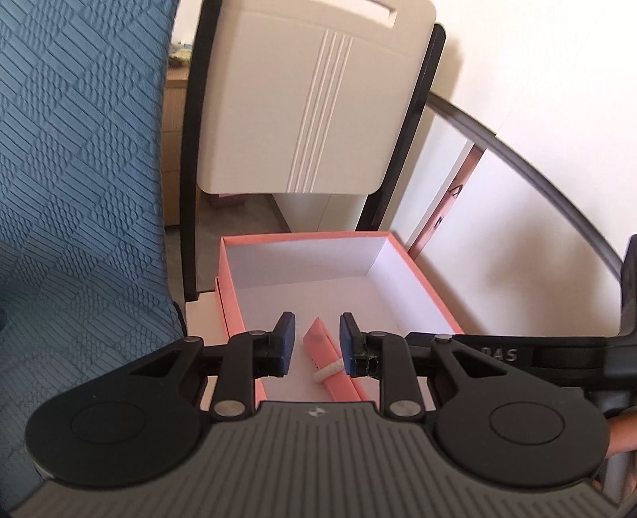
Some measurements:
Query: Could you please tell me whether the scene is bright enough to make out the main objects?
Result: Yes, the scene is lit well enough to see the main objects clearly.
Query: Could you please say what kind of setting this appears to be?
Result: An indoor room with a chair
Query: Estimate the distance between the camera and the blue textured cushion near 80,179. Answer in inches. Just the number.
Result: 10.9
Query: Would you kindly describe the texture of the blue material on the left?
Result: It has a raised, quilted-looking pattern of blocks with lines running in different directions.
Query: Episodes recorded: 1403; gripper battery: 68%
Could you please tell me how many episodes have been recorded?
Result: 1403 episodes
